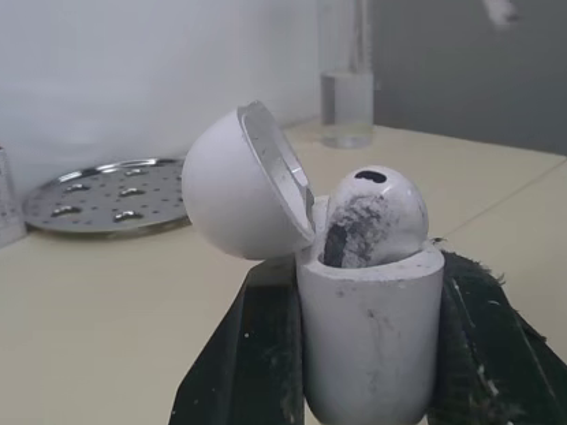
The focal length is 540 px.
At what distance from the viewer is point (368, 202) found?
0.07 metres

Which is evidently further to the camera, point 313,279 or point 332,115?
point 332,115

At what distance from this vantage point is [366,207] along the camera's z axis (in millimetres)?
72

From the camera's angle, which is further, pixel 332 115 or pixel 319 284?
pixel 332 115

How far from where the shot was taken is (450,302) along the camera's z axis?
0.234 feet

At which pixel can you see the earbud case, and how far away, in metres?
(370, 351), 0.069 metres

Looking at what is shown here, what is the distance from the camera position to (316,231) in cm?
7.6

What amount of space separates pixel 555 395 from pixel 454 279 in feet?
0.07

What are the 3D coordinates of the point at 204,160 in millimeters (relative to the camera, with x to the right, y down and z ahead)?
(-11, -7, 75)

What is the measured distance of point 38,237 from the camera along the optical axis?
1.783 ft

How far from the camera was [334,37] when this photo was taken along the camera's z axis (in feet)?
2.31

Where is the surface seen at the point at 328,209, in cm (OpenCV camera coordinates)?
(0.6, 0.0, 7.6)

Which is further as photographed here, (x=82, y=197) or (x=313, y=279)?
(x=82, y=197)

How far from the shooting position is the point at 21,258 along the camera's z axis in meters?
0.50

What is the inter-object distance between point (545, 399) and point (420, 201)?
0.099 ft

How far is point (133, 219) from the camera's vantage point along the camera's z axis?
55.0 centimetres

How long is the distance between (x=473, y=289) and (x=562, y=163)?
0.66 meters

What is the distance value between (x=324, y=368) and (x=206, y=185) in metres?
0.03
